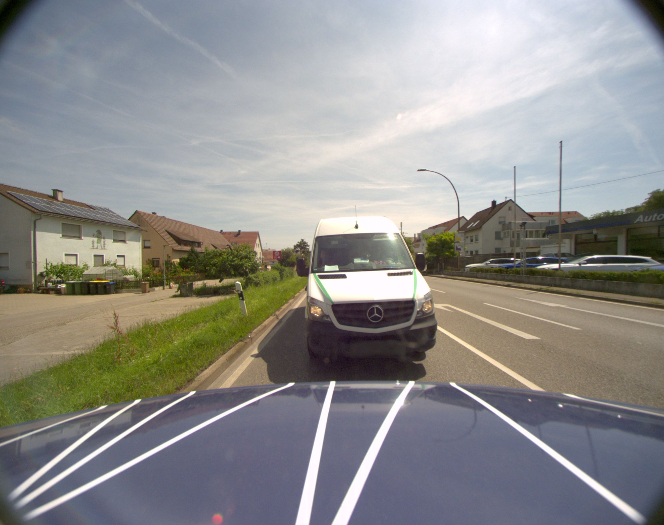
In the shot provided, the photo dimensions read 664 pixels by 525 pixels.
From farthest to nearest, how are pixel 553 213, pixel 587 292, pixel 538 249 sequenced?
pixel 553 213
pixel 538 249
pixel 587 292

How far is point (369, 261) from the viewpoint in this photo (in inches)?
207

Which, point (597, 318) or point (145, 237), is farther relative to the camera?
point (145, 237)

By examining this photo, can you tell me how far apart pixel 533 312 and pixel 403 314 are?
646 cm

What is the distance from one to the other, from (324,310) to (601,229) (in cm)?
2542

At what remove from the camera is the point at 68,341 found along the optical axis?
7.11 metres

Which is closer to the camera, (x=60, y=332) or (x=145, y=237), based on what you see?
(x=60, y=332)

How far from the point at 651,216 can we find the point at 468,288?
13.3 m

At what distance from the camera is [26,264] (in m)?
19.0

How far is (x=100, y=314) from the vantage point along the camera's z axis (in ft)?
37.5

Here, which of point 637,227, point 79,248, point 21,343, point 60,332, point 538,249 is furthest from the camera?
point 538,249

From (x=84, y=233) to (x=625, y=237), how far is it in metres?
47.3

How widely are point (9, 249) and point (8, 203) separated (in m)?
3.75

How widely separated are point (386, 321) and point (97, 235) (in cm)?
3296

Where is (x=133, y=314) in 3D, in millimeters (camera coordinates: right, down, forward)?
(-9311, 2319, 10853)

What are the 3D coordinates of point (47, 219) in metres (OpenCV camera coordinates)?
(-24.37, -3.84, 19.85)

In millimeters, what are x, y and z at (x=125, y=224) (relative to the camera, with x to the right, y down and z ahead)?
(-24237, -4722, 27149)

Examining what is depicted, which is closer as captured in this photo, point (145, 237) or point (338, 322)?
point (338, 322)

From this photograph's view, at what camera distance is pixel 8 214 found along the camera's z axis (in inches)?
744

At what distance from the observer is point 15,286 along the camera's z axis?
62.6 feet

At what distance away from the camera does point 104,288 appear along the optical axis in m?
18.5

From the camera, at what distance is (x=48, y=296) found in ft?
58.7

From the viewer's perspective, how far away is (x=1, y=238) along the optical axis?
18.9 metres
